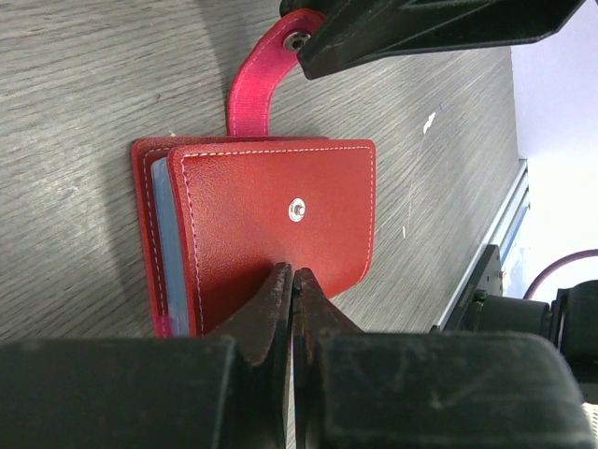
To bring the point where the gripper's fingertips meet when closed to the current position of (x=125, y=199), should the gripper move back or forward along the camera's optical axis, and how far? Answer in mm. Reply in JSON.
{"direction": "back", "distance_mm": 25}

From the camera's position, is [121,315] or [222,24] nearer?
[121,315]

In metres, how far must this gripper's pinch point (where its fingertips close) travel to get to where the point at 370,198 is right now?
0.06

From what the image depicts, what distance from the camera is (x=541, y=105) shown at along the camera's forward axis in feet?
1.73

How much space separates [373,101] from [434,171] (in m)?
0.10

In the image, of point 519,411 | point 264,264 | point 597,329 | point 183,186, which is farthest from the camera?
point 597,329

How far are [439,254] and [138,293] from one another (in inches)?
10.32

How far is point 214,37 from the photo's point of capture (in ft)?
0.49

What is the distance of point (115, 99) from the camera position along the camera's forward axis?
12.1 centimetres

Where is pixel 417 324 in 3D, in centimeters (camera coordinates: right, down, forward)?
(8.9, 7.5, 30.3)

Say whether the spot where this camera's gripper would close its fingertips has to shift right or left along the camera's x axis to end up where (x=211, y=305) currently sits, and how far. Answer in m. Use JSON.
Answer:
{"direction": "left", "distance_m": 0.023}

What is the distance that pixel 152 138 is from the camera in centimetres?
12.9

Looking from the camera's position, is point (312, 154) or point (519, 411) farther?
point (312, 154)

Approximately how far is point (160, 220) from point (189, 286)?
2.3cm

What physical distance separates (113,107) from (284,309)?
0.260ft

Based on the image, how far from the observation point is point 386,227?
10.17 inches

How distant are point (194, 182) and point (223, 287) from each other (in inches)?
1.32

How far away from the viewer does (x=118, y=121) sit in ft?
0.40

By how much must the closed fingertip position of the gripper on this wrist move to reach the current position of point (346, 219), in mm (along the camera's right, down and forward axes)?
(24, -21, 25)

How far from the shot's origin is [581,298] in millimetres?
317

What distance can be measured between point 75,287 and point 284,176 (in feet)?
0.24

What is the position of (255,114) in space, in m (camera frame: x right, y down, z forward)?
(-0.017, -0.044, 0.160)

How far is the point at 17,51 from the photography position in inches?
3.99

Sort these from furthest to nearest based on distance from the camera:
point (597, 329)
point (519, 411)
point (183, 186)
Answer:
point (597, 329) → point (183, 186) → point (519, 411)

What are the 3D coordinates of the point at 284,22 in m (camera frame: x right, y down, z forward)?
(-0.005, -0.066, 0.133)

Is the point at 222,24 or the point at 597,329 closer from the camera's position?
the point at 222,24

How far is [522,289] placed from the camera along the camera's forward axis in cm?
57.9
